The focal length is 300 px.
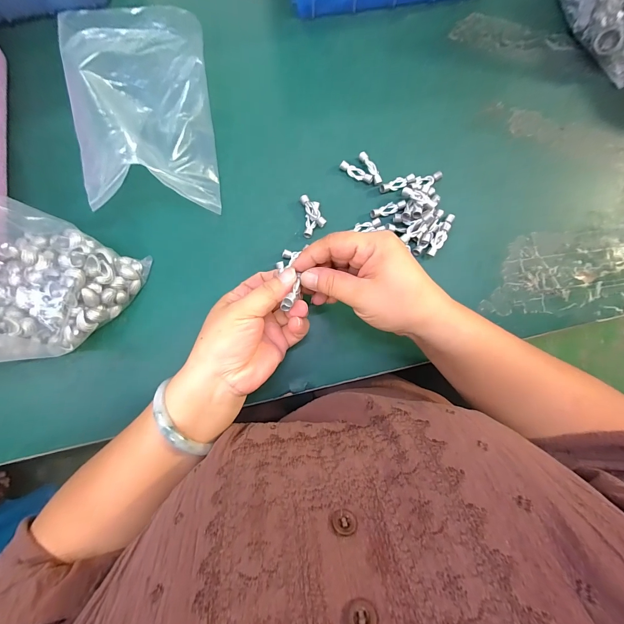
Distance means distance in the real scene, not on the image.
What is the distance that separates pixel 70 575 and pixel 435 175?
43.6 centimetres

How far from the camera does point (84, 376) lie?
29.2 cm

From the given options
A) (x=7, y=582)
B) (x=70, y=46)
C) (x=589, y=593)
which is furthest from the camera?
(x=70, y=46)

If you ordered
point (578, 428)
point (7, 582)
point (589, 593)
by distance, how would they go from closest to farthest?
point (589, 593), point (7, 582), point (578, 428)

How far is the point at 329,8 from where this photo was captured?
0.333 metres

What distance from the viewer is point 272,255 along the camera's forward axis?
0.314 m

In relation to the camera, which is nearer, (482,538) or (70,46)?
(482,538)

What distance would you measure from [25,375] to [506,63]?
0.603m

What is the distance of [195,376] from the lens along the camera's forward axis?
0.220 meters

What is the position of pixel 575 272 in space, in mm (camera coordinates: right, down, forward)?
(274, -40, 322)

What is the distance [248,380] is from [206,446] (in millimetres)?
58

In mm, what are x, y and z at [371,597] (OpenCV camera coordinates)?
(26, 126, 135)

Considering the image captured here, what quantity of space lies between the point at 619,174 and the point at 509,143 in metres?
0.118

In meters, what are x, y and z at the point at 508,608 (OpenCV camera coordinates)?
(0.080, 0.121, 0.126)

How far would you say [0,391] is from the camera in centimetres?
28.8

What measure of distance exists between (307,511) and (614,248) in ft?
1.295

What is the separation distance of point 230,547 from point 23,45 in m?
0.530

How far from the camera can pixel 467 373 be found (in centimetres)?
24.0

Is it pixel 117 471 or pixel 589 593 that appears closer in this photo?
pixel 589 593

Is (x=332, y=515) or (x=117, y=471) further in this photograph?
(x=117, y=471)

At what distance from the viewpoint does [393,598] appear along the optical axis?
0.438 feet

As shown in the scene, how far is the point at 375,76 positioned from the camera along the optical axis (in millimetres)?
332

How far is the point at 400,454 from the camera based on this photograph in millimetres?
184
